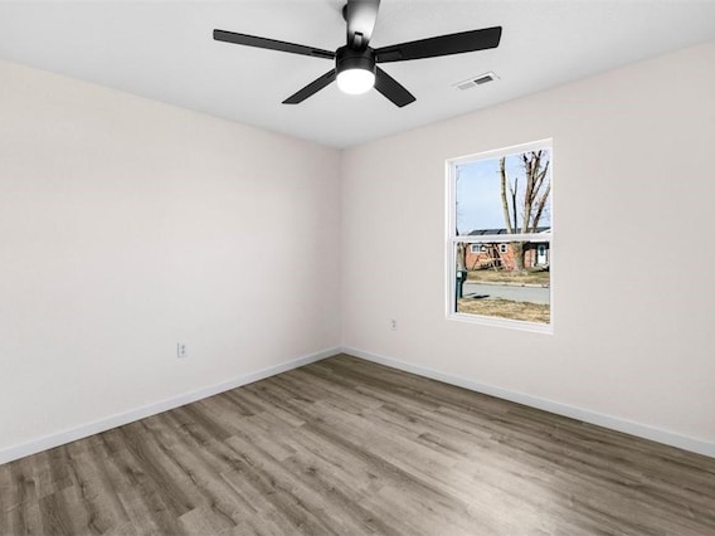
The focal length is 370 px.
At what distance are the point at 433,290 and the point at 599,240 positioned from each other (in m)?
1.51

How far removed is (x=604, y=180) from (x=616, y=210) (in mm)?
240

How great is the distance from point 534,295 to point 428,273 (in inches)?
39.8

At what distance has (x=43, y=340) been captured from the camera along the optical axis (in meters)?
2.53

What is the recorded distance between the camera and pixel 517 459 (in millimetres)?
2440

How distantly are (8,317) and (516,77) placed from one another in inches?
155

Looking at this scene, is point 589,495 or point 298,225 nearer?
point 589,495

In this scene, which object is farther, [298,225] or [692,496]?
[298,225]

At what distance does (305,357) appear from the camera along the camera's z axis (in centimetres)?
432

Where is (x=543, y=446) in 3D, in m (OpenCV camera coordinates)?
(1.27, 1.23, 2.60)

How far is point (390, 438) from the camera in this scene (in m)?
2.71

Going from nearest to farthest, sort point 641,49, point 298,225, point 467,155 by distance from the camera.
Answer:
point 641,49 → point 467,155 → point 298,225

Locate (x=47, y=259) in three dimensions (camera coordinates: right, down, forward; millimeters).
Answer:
(-2181, -57, 2546)

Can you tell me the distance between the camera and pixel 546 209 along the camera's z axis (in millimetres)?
3220

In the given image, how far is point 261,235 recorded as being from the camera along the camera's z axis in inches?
153

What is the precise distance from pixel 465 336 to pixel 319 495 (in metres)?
2.08

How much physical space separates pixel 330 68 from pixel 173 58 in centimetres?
106

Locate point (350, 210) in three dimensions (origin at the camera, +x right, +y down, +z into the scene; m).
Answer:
(-0.09, -0.72, 4.66)

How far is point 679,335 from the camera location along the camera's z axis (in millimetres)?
2575

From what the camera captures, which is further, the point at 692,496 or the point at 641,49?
the point at 641,49

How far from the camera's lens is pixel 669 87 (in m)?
2.58

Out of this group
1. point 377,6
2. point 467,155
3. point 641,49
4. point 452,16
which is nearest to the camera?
point 377,6

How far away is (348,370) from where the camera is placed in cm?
413
